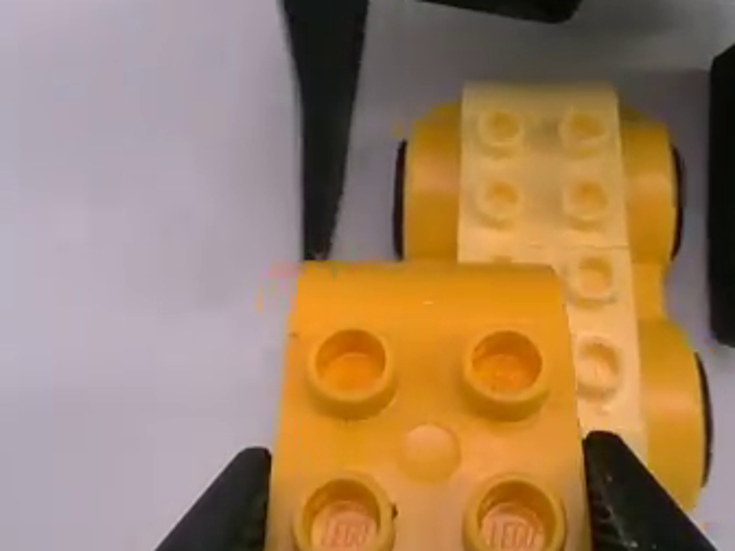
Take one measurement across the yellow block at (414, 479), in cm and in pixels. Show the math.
Real size ≈ 3.1 cm
Edge pixels: (272, 479), (582, 479)
Apparent size = 582 − 272 = 310 px
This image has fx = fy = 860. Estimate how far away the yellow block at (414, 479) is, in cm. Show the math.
Distance from the camera = focal length × real size ÷ apparent size = 860 × 3.1 ÷ 310 = 8.6 cm
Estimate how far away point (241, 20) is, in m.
0.242
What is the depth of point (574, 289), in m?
0.151
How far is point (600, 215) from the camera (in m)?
0.160
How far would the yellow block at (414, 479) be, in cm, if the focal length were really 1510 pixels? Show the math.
Distance from the camera = focal length × real size ÷ apparent size = 1510 × 3.1 ÷ 310 = 15.1 cm
